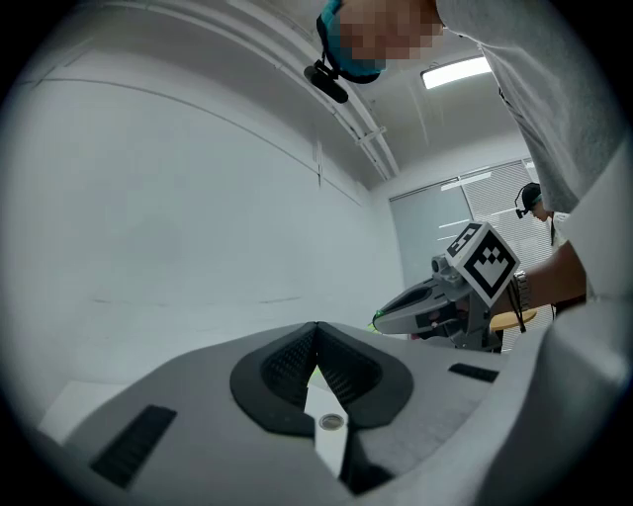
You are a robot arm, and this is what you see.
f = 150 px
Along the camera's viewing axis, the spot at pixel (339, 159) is 1562mm out.
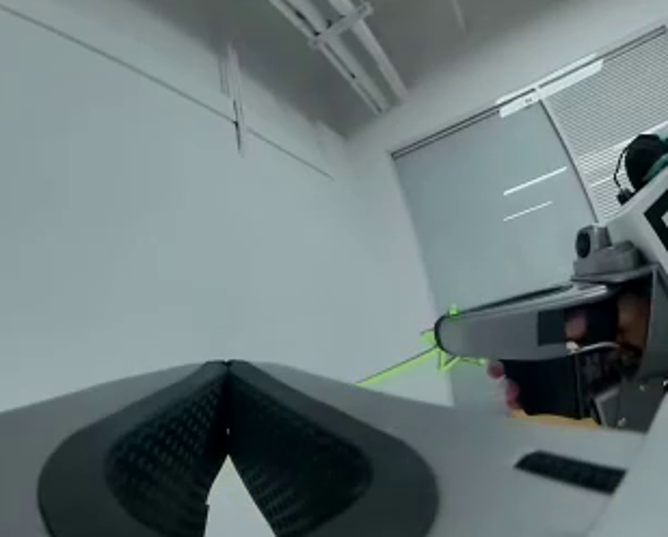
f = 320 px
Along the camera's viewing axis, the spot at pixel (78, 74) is 623mm out.
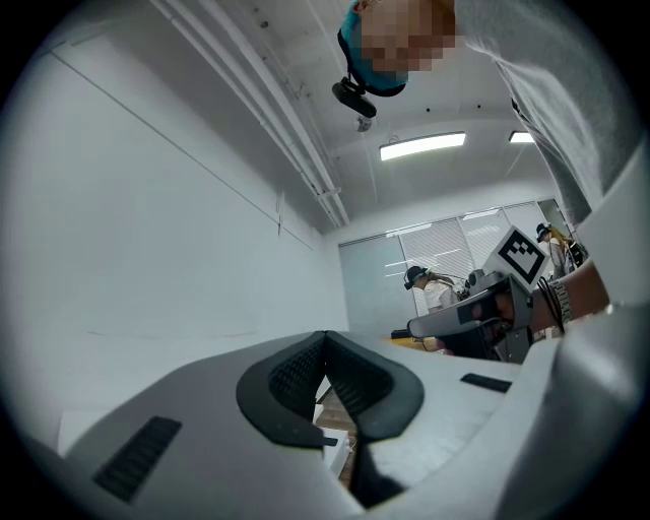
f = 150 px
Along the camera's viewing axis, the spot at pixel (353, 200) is 2754mm out.
